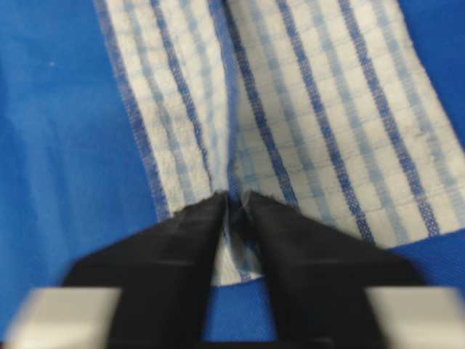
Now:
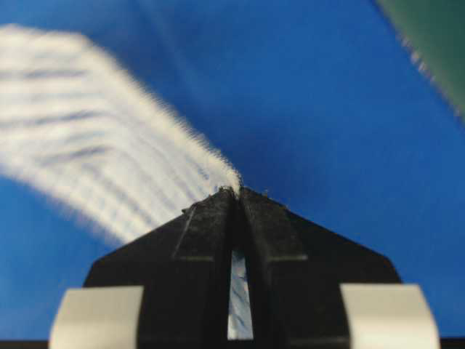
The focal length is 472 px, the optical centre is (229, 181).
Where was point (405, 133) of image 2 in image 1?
out of view
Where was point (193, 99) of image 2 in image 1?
out of view
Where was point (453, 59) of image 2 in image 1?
out of view
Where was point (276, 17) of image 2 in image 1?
out of view
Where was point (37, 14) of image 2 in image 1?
out of view
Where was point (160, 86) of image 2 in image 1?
out of view
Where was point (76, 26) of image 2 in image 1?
out of view
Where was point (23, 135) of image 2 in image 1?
out of view
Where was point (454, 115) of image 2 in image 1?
out of view
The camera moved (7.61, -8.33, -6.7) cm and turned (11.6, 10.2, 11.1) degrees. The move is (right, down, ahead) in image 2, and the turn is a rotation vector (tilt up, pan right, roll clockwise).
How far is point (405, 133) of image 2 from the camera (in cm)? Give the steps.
In image 1: out of view, so can't triangulate
Depth ≈ 34.4 cm
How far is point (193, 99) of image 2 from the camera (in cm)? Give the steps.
In image 1: out of view, so can't triangulate
Depth ≈ 35.9 cm
